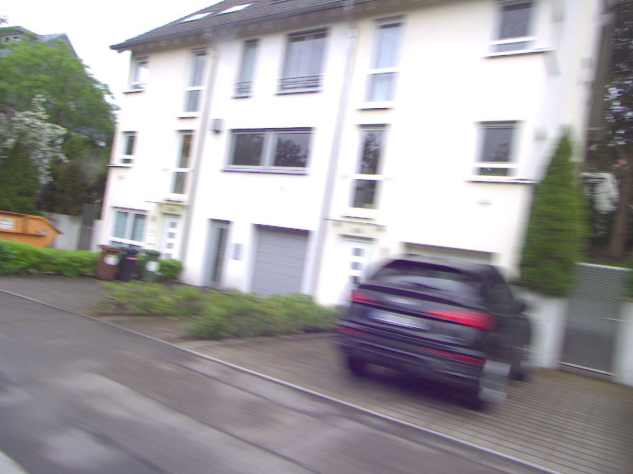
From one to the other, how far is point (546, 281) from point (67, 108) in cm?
2531

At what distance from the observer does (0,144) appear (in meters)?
19.1

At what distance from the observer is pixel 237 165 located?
16.8 metres

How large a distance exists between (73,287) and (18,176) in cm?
1092

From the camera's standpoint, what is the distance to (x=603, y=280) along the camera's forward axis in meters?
9.07

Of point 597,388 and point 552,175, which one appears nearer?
point 597,388

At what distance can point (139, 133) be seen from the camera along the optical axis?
695 inches

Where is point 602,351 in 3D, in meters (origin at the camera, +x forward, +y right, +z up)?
(8.89, 5.49, -2.13)

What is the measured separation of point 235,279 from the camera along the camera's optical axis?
46.6 feet

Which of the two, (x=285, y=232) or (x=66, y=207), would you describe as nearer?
(x=285, y=232)

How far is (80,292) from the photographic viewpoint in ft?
33.0

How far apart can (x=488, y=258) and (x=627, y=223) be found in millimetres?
18785

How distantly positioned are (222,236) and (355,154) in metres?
5.17

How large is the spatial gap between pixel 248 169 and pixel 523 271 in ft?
27.9

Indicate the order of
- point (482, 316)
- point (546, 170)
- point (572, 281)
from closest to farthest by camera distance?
point (482, 316)
point (572, 281)
point (546, 170)

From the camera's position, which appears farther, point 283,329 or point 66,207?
point 66,207

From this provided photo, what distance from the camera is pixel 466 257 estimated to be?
1091 cm

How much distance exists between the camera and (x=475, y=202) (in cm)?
1059

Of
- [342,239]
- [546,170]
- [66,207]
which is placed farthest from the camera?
[66,207]

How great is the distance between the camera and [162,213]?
54.0ft

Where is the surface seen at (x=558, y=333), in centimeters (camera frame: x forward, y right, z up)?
(934, 487, -186)

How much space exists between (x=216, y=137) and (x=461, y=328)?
40.6ft

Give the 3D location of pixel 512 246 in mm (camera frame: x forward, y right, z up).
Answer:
(10061, 4226, -196)
